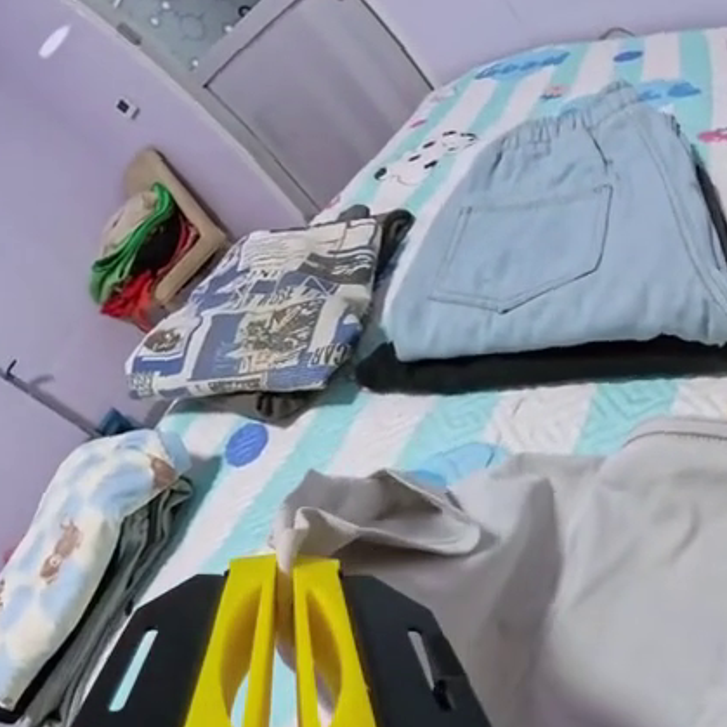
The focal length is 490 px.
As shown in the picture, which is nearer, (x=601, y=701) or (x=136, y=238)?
(x=601, y=701)

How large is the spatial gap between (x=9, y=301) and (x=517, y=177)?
6.841ft

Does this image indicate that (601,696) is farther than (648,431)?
No

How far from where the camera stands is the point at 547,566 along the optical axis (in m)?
0.24

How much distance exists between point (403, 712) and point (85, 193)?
243.9cm

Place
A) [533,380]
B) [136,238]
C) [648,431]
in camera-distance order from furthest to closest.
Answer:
1. [136,238]
2. [533,380]
3. [648,431]

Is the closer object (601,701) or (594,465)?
(601,701)

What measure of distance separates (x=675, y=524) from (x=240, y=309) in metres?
0.49

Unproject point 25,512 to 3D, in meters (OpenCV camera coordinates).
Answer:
(-1.547, 0.570, 1.819)

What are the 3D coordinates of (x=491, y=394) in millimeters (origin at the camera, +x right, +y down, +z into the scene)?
(100, 20, 387)

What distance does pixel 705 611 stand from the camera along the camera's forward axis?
19.0 cm

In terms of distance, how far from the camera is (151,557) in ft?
1.47

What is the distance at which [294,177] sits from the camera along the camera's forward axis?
5.758ft

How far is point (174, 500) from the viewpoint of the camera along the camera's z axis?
1.617 feet

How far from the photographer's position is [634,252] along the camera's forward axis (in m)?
0.34

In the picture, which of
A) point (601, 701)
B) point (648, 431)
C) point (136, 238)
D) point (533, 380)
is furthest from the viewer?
point (136, 238)

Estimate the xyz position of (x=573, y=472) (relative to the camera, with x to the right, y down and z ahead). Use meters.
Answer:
(0.130, 0.058, 0.287)

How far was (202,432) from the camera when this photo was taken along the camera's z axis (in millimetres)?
590

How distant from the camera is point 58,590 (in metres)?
0.39

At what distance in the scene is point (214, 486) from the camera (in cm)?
49.5

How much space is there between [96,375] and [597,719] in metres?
2.28

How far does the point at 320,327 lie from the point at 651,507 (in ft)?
1.13

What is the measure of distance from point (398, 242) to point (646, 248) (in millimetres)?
364
